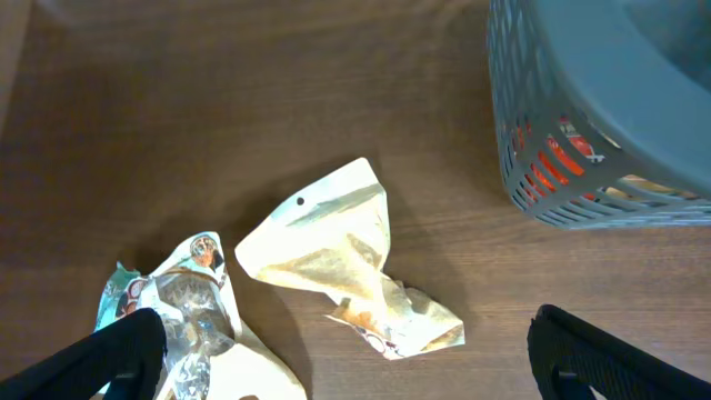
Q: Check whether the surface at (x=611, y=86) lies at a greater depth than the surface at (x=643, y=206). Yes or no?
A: no
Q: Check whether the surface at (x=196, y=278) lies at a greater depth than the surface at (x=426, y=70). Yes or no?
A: no
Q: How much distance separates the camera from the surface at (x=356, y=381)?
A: Looks like 0.334 meters.
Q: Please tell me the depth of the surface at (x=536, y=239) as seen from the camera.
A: Around 0.335 meters.
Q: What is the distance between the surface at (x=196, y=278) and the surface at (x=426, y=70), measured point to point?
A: I'd say 0.319 meters.
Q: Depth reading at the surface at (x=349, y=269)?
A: 0.310 meters.
